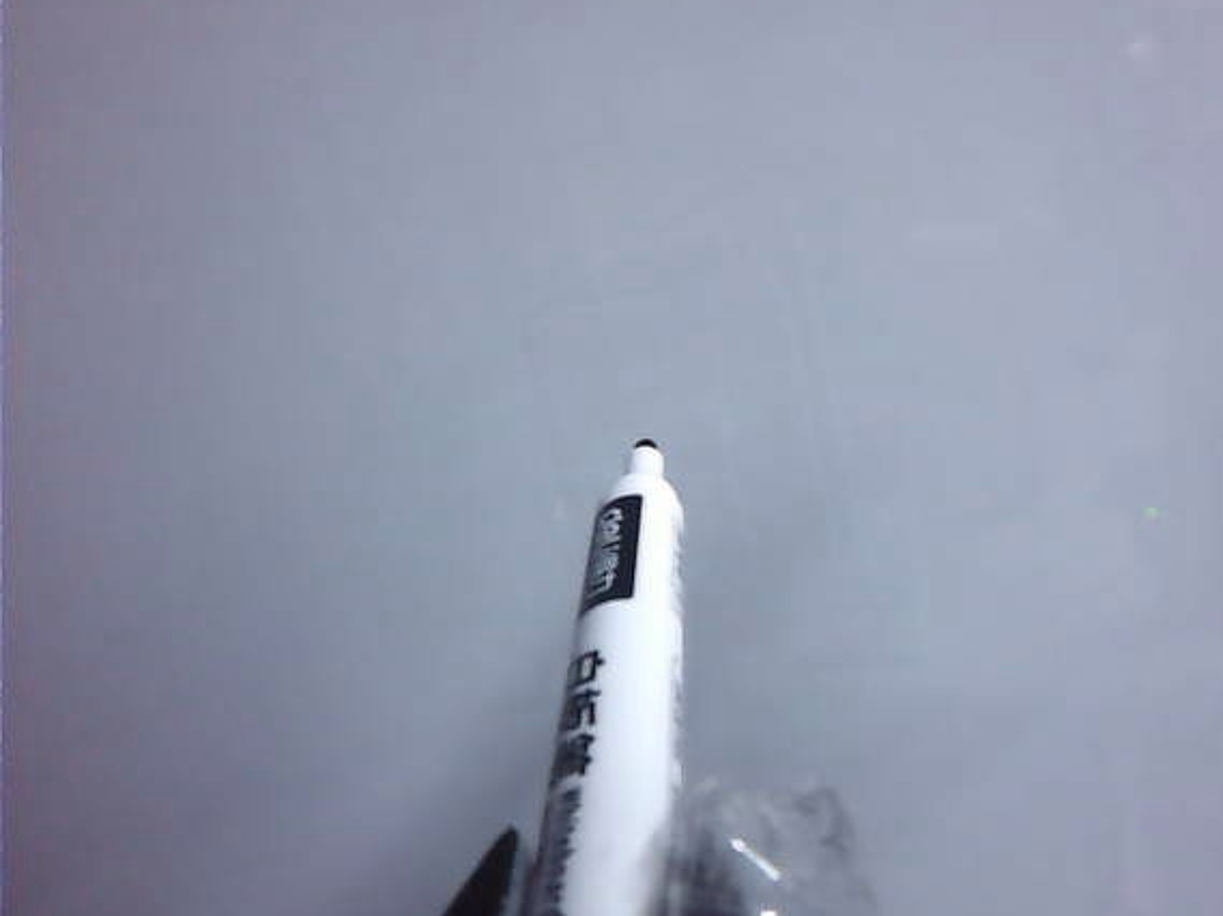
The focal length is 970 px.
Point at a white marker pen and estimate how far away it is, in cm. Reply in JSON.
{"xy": [594, 914], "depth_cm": 8.5}
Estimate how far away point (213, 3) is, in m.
0.34
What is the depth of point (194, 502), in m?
0.41
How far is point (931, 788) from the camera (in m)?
0.35
